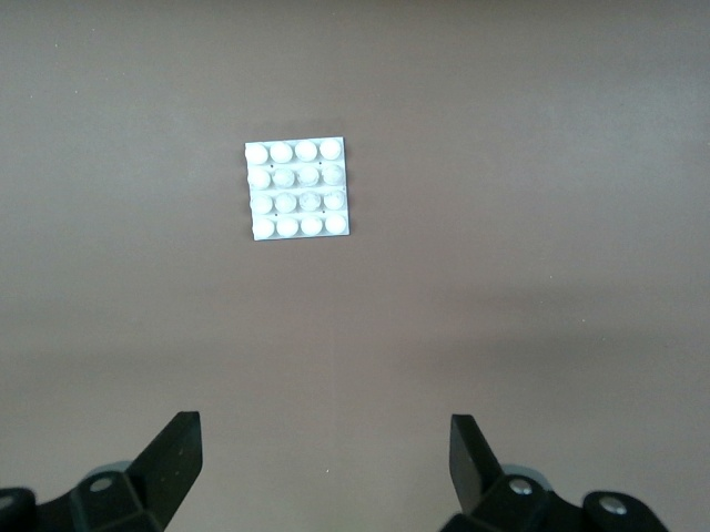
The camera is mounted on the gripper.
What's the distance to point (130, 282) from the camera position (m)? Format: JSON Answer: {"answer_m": 0.592}
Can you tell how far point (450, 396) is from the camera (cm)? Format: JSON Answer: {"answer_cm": 61.8}
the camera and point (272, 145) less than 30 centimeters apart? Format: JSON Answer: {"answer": false}
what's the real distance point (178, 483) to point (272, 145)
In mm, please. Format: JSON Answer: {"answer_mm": 481}
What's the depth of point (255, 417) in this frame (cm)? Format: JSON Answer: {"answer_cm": 62.3}
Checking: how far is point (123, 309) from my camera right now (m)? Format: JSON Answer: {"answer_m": 0.598}
